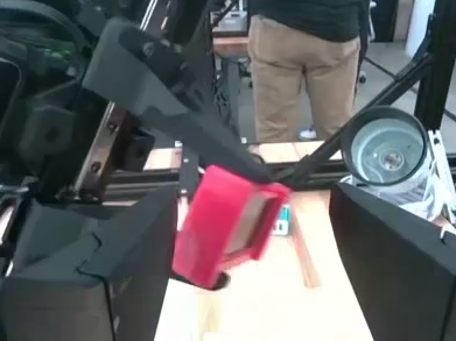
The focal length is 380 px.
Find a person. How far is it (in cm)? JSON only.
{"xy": [316, 15], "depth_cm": 127.4}
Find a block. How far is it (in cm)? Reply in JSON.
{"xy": [228, 225], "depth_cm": 11.0}
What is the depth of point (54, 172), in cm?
15.8
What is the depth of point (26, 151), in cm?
15.0
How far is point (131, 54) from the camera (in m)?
0.140
